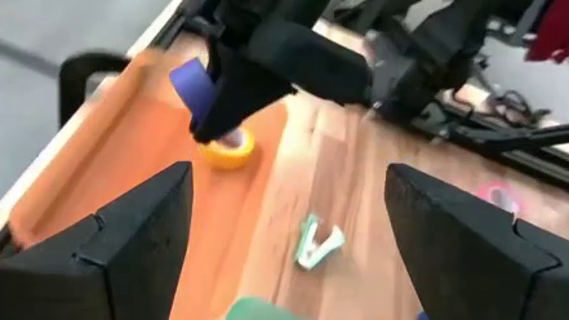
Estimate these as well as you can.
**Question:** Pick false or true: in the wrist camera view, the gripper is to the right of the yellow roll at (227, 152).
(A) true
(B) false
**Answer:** A

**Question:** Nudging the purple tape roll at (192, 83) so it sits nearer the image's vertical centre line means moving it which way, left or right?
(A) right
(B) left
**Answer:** A

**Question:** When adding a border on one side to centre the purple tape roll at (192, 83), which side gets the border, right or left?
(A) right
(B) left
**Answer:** B

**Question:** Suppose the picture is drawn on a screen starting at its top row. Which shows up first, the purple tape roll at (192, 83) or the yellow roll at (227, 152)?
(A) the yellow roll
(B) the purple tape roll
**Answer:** B

